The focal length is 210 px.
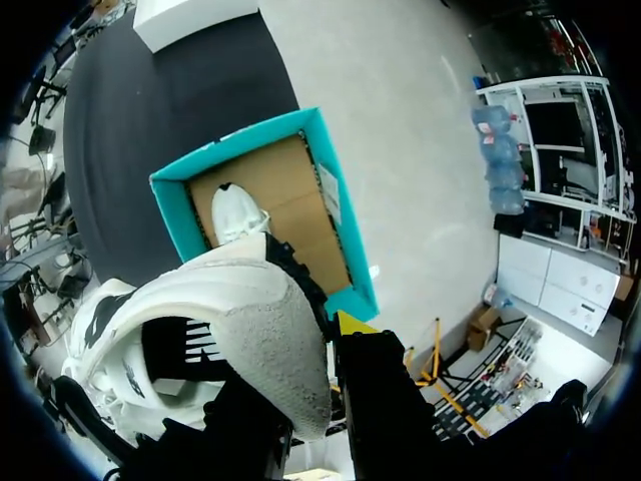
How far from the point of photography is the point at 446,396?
51.85 inches

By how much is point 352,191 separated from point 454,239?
1149 millimetres

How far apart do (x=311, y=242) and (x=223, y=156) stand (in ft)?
0.876

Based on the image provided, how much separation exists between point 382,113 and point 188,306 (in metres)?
1.532

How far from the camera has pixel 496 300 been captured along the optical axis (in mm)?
1894

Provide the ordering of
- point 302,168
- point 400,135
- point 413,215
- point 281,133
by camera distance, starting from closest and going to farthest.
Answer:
point 281,133, point 302,168, point 400,135, point 413,215

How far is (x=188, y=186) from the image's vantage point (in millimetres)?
381

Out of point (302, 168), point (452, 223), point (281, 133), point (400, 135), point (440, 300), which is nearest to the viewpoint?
point (281, 133)

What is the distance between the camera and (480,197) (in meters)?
1.708

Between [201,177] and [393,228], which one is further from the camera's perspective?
[393,228]

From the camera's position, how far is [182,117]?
345 mm

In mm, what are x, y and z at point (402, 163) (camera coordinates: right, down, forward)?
(575, -508, 1366)

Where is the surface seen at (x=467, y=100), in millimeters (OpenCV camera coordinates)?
(1479, -1363, 1433)

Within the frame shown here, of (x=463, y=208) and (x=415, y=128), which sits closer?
(x=415, y=128)

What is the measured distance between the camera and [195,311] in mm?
71

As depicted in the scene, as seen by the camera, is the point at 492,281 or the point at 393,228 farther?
the point at 492,281

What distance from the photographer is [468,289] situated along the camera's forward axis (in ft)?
6.411

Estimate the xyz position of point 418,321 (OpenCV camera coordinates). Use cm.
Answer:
(94.2, 82.7, 178.4)

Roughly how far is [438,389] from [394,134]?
2.312 meters

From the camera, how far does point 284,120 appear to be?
0.295 meters

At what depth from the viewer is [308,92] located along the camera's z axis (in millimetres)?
1092

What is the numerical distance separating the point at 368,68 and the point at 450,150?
37.80 inches

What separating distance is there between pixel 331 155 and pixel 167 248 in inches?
16.09
